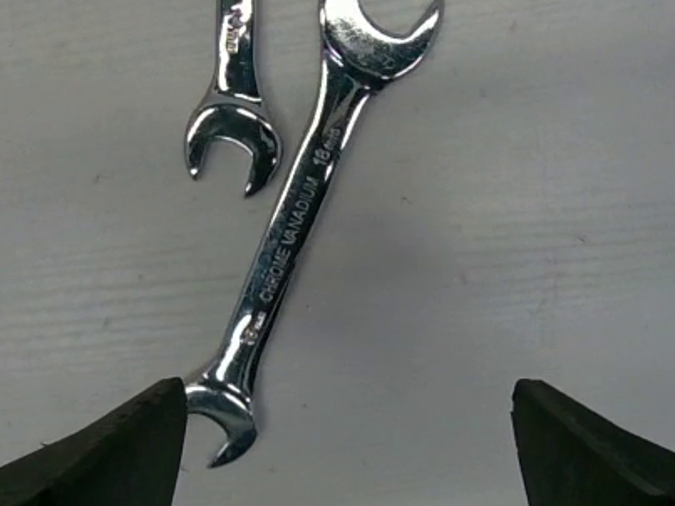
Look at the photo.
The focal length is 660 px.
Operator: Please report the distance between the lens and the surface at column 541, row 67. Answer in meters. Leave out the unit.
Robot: 0.198
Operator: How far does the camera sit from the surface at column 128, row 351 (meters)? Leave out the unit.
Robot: 0.219
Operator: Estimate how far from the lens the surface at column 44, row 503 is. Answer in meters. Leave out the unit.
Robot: 0.083
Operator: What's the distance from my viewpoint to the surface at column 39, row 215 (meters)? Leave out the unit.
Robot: 0.207
